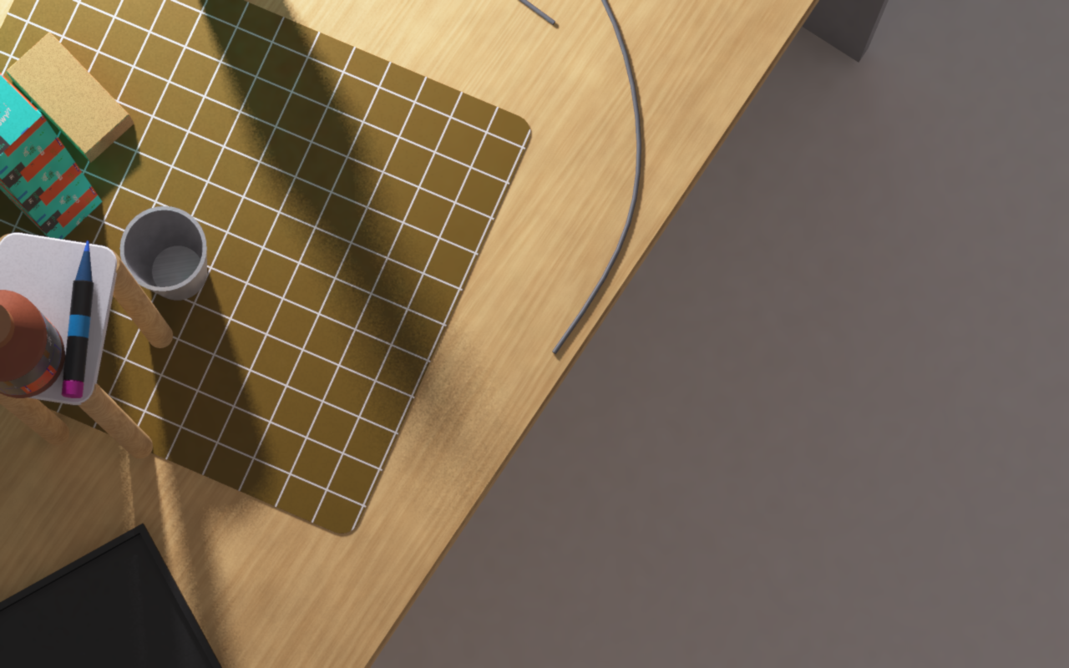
Which one is closer up, the marker seen at (78,329) or the cup seen at (165,252)?
=> Pretty sure it's the marker.
Quick one: pixel (388,355) or pixel (1048,455), which is farther out from the camera?
=> Pixel (1048,455), it's more distant.
Of pixel (765,627) and the box seen at (70,97), which has the smaller depth?
=> Should be the box seen at (70,97).
So how far is the cup seen at (165,252) from the marker seen at (78,329)? Report lengths in m. Round it.
=> 0.3m or so.
Distance of pixel (233,230) from camera < 4m? Reply YES or NO.
=> YES.
